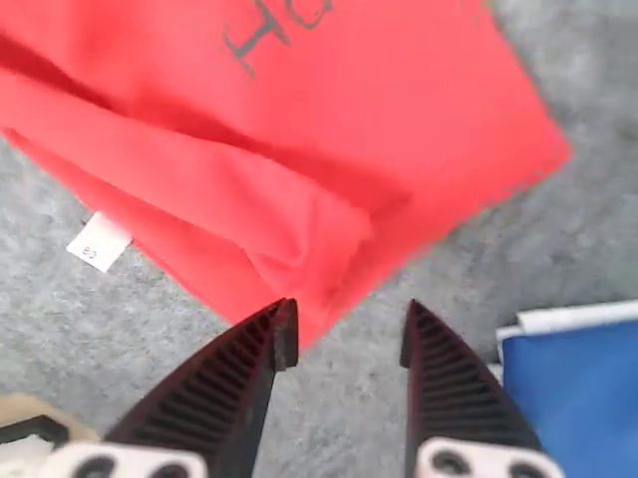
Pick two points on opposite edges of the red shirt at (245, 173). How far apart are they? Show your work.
Physical span ≈ 17.9 cm
Opposite edges: (50, 173), (548, 173)
Apparent span = 548 - 50 = 498 px
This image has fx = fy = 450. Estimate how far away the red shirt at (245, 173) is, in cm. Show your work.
Distance from the camera = focal length · physical span / apparent span = 450 · 17.9 / 498 = 16.2 cm
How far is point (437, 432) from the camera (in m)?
0.081
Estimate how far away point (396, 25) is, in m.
0.144
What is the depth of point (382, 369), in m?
0.199
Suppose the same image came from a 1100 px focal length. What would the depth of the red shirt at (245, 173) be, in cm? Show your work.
Distance from the camera = focal length · physical span / apparent span = 1100 · 17.9 / 498 = 39.5 cm
